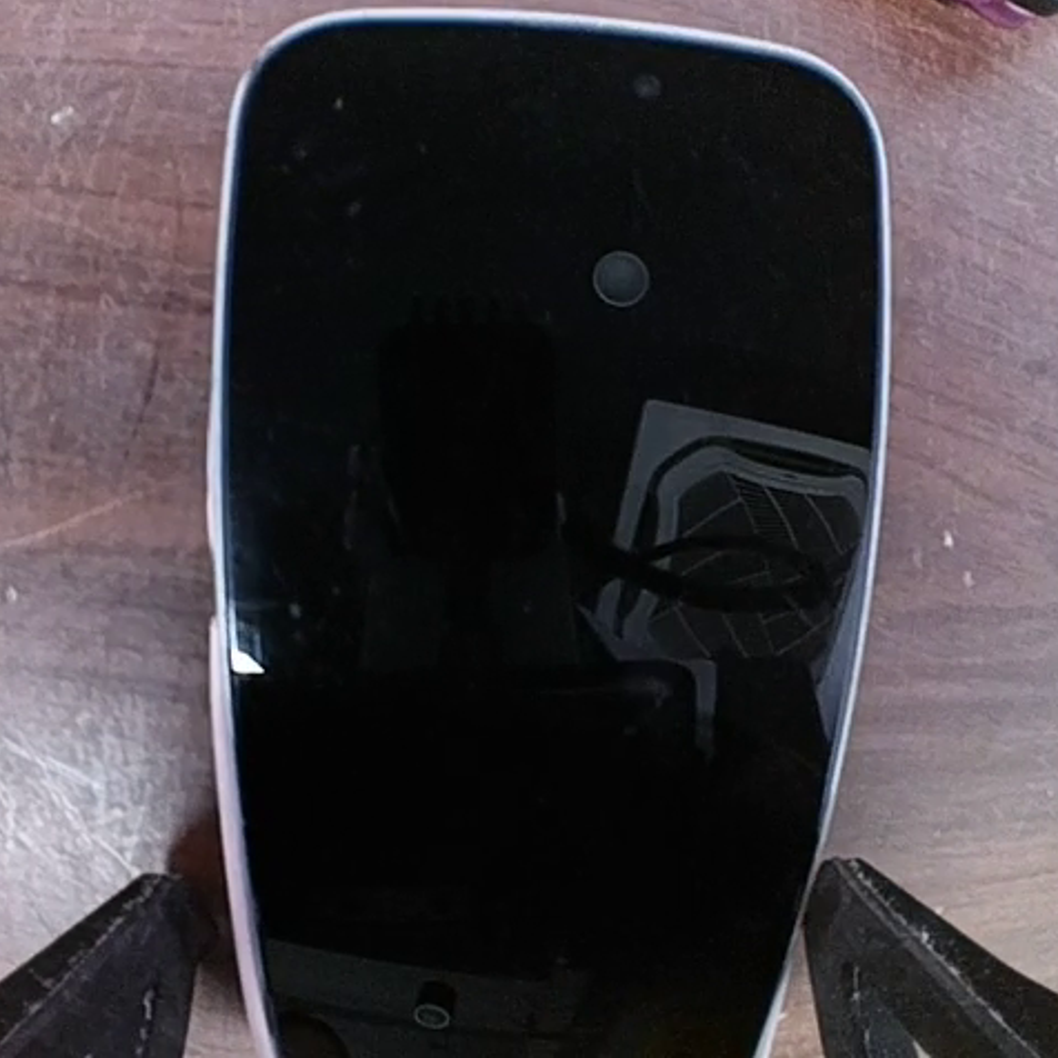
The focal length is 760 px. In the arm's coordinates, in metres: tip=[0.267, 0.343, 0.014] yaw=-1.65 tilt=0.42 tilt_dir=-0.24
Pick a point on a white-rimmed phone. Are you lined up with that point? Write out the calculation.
White-rimmed phone: at (550, 403)
Spot straight below the gripper: (500, 923)
Offset right in the image ≈ 0.005 m
Offset up in the image ≈ 0.066 m
Image right, in the arm's axes = (cos(yaw), sin(yaw)) = (cos(-1.65), sin(-1.65)) = (-0.079, -0.997)
Image up, in the arm's axes = (-sin(yaw), cos(yaw)) = (0.997, -0.079)
Move = offset right × image right + offset up × image up = 0.005 × (-0.079, -0.997) + 0.066 × (0.997, -0.079) = (0.065, -0.010) m
Goal = tip + move = (0.267, 0.343) + (0.065, -0.010) = (0.332, 0.333) m
Distance to move = √(0.065² + (-0.010)²) = 0.066 m
Lined up (within 0.02 m)? 0.066 ≥ 0.02, so no
